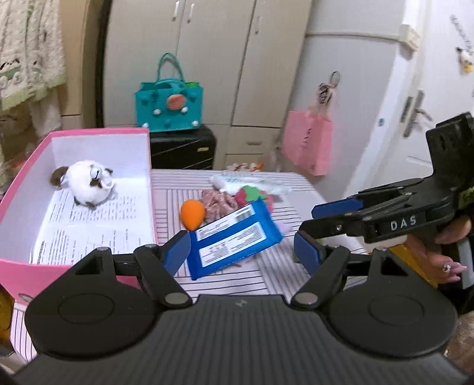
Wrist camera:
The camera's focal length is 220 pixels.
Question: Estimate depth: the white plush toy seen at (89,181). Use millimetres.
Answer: Roughly 299 mm from the viewpoint.

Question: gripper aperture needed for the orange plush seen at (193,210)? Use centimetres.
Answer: 4.0 cm

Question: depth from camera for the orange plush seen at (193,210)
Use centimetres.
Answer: Depth: 34.0 cm.

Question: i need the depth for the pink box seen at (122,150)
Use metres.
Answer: Roughly 0.374 m.

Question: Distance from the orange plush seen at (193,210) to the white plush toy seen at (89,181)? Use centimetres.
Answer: About 18.1 cm apart.

